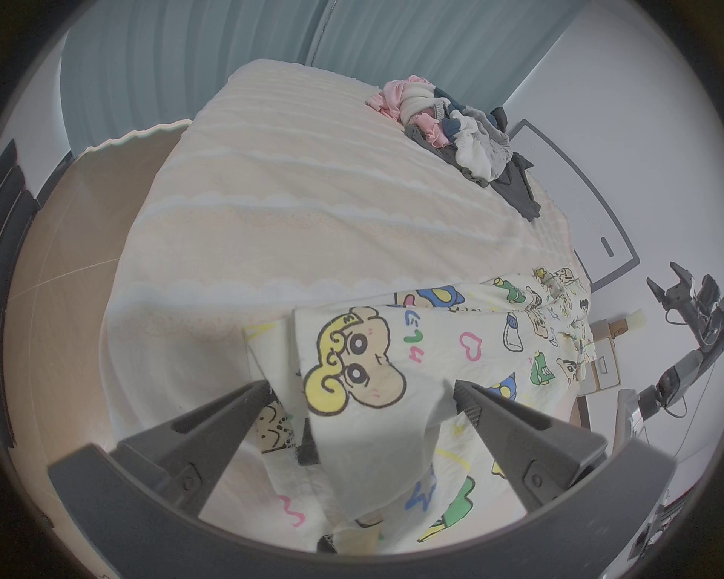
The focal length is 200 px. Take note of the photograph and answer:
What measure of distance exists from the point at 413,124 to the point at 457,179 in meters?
0.170

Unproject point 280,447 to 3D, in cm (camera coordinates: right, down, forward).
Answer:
(-3.8, 7.3, 7.1)

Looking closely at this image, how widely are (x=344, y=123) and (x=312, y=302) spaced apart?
13.13 inches

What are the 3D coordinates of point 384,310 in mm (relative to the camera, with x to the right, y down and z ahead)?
(12, 11, 106)

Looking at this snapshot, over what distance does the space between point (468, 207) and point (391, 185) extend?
15.8 centimetres

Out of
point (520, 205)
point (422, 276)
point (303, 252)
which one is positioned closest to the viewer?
point (303, 252)

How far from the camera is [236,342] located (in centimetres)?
8.7

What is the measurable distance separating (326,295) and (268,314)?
0.036 meters

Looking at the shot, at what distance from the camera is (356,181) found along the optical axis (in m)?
0.192

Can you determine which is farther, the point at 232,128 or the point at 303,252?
the point at 232,128

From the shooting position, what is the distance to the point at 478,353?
0.357 feet

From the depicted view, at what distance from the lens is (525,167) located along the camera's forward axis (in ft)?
1.526

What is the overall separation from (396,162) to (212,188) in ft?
0.792

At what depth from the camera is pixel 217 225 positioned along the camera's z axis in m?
0.112

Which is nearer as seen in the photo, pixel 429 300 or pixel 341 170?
pixel 429 300

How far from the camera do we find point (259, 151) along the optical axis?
0.536 feet

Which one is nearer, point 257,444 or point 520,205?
point 257,444

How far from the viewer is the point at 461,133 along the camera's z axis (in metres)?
0.324

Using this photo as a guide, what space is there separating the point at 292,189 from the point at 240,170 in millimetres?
55

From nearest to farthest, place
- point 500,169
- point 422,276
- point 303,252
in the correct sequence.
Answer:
point 303,252 → point 422,276 → point 500,169

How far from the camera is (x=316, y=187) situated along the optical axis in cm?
16.5

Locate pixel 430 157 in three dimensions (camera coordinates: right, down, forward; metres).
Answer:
(0.140, -0.270, 0.340)

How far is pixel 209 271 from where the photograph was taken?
0.097 meters
